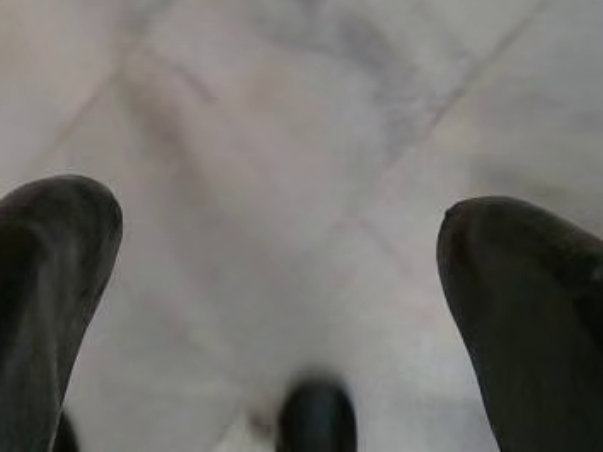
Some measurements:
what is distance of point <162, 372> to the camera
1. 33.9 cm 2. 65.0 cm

2.

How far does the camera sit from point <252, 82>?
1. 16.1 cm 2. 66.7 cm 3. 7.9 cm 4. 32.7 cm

2.

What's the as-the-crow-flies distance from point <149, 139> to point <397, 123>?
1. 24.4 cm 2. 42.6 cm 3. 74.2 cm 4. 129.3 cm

1.

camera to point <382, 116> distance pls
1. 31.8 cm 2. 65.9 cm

2.

